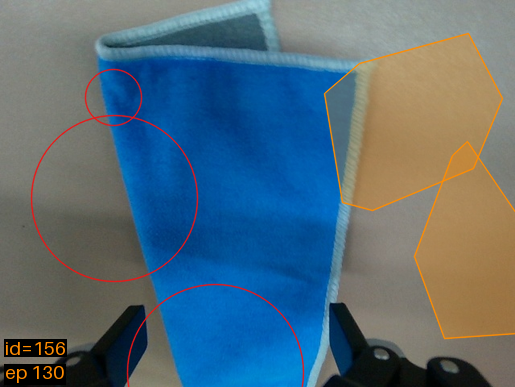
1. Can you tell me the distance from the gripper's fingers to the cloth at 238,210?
2.1 inches
